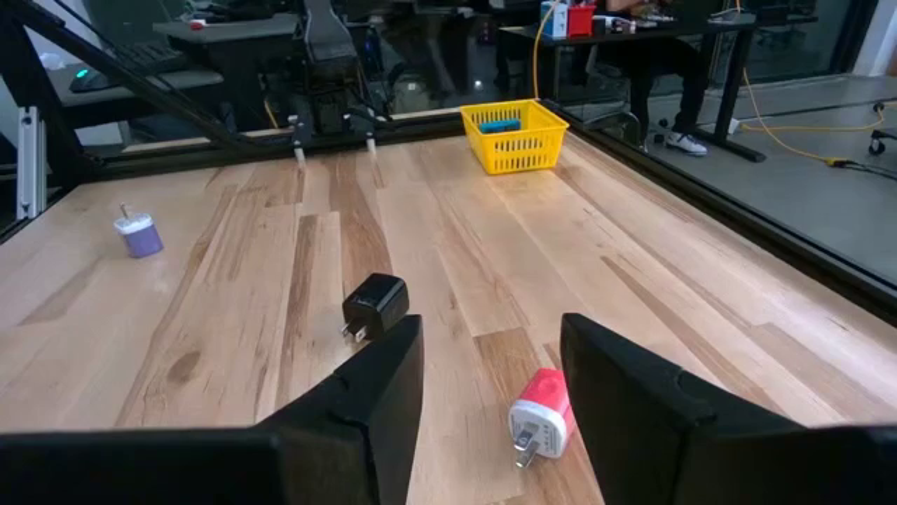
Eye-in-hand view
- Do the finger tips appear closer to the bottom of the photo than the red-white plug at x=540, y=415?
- No.
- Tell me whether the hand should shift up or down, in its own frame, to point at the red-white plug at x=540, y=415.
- Down.
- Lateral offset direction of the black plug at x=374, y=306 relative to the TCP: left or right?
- Left.
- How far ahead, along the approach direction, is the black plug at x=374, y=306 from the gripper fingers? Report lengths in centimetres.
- 18.0 centimetres.
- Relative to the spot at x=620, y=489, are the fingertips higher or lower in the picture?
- Higher.
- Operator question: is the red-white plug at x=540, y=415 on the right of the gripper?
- Yes.
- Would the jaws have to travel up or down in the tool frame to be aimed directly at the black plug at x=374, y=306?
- Down.
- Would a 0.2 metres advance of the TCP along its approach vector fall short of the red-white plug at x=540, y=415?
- No.
